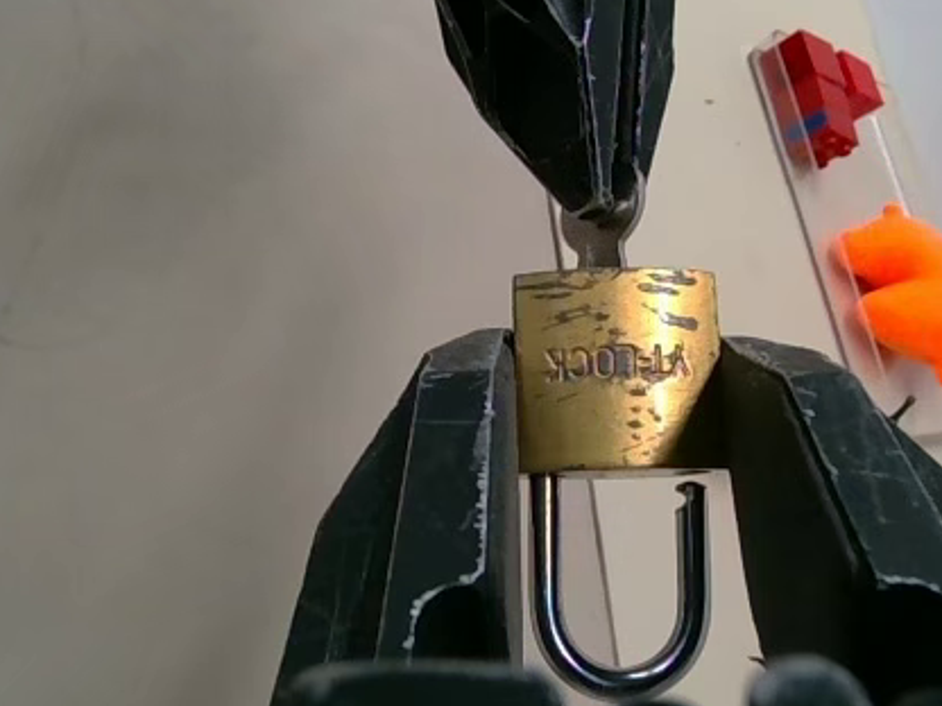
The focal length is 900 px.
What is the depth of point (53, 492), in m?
0.188
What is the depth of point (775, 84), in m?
0.495
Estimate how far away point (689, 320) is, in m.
0.107
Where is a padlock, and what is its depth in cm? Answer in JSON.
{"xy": [617, 347], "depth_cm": 10.3}
